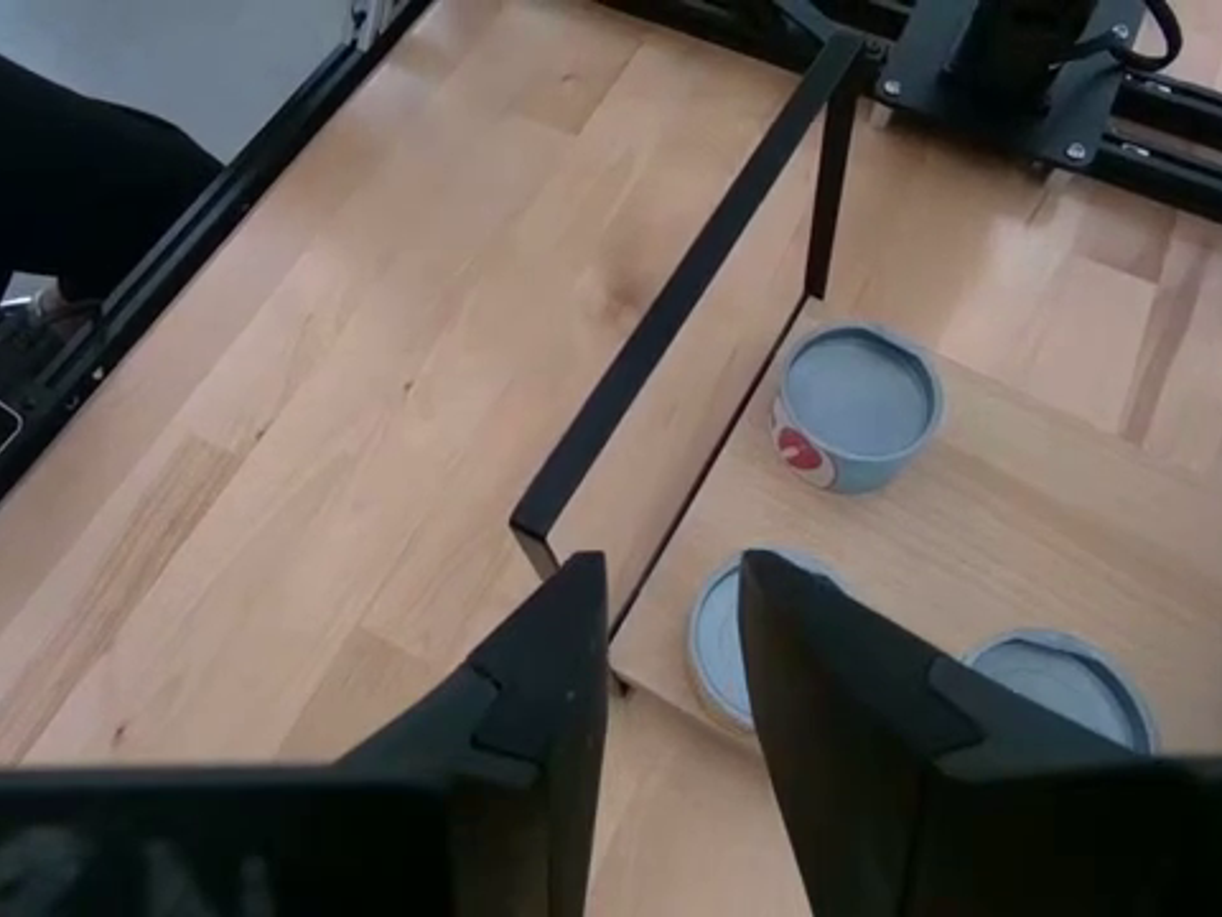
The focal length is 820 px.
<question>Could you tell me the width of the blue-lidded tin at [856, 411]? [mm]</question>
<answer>approx. 61 millimeters</answer>
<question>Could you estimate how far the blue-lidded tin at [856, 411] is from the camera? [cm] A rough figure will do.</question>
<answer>approx. 33 centimeters</answer>
